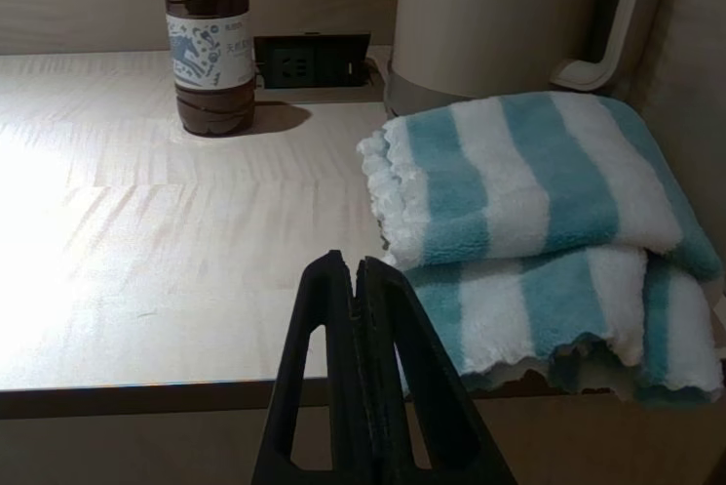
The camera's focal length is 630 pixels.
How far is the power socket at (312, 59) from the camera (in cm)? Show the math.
Real size ≈ 5.2 cm
Edge pixels: (312, 33), (313, 88)
Apparent size = √((313 - 312)² + (88 - 33)²) = 55 px
Distance from the camera = focal length · real size / apparent size = 630 · 5.2 / 55 = 59.6 cm
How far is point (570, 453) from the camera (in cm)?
33.6
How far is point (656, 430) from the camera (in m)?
0.328
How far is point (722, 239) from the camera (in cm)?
34.5
